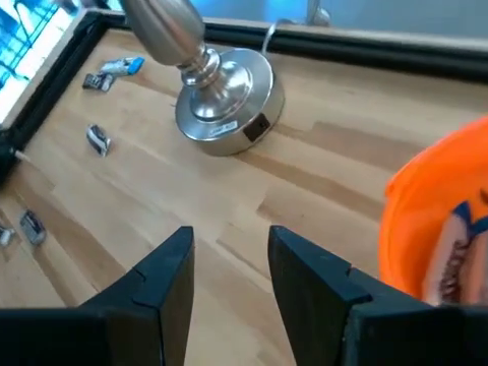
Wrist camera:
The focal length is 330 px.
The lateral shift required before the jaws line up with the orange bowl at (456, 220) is 15.2 cm to the right.
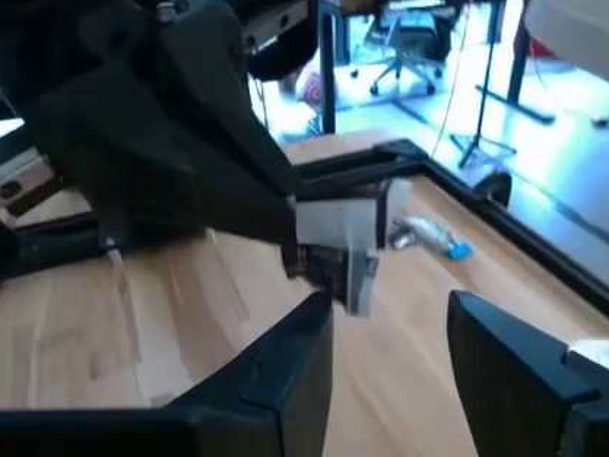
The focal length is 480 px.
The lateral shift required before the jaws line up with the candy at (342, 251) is 1.3 cm to the left.
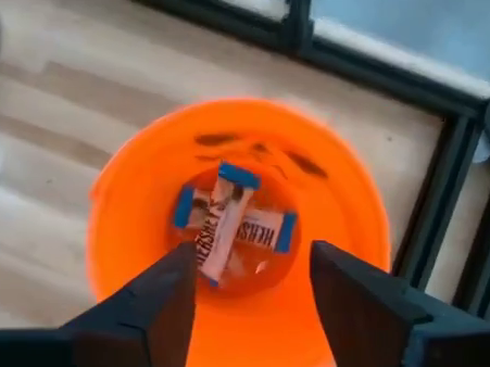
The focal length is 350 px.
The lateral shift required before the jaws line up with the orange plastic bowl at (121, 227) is 6.9 cm to the left.
